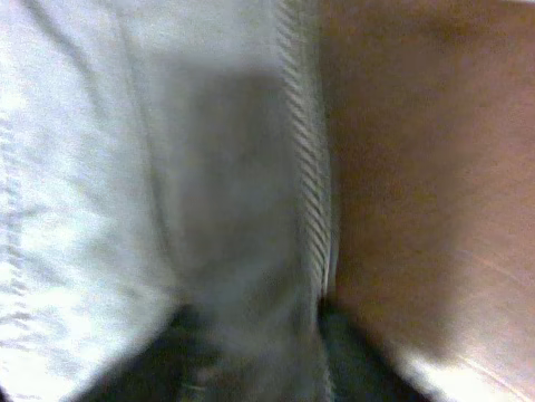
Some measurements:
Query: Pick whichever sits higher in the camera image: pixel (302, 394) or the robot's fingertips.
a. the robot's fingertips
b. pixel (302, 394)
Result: a
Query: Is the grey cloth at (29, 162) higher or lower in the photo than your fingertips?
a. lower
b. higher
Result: b
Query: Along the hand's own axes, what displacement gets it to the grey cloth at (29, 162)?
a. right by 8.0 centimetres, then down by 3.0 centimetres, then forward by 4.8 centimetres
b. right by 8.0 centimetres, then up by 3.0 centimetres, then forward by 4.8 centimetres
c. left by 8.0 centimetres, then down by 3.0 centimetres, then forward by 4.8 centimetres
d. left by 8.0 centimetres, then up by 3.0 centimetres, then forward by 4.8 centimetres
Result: d
